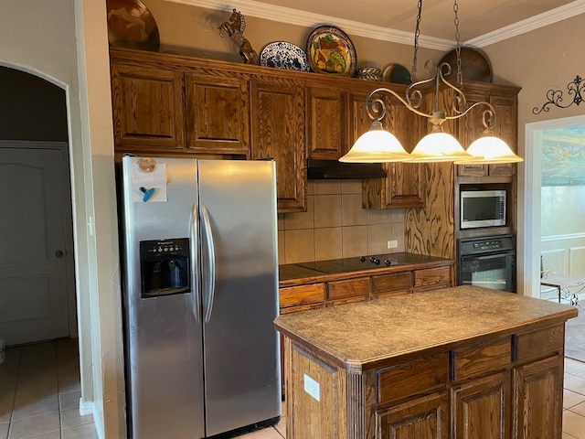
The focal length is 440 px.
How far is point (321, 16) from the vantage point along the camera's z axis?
3623mm

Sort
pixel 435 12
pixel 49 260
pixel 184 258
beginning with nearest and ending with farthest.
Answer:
1. pixel 184 258
2. pixel 435 12
3. pixel 49 260

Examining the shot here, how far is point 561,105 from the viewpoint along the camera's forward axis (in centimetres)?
361

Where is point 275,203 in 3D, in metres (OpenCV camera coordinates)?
(-0.11, -0.10, 2.73)

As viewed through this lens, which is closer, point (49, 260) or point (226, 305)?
point (226, 305)

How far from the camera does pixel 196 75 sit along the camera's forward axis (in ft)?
9.46

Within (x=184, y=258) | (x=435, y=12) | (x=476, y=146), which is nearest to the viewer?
(x=476, y=146)

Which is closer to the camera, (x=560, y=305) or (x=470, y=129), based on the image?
(x=560, y=305)

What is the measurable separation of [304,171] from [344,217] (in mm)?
759

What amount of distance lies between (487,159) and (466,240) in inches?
73.4

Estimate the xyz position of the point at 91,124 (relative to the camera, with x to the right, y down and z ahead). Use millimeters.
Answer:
(-1092, -515, 2371)

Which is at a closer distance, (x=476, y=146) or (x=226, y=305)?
(x=476, y=146)

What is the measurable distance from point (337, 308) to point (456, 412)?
2.26 feet

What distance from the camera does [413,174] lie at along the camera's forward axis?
12.5 ft

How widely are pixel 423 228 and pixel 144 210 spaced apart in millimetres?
2581

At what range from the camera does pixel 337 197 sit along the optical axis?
12.5ft

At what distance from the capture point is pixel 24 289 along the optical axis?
4.42 metres

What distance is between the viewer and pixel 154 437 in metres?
2.43

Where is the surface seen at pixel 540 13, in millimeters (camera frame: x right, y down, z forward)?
(2048, -1701, 3594)

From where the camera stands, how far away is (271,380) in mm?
2781

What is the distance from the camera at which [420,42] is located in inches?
163

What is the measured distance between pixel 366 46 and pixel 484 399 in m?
3.10

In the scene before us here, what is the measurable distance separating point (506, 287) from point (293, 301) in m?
2.17
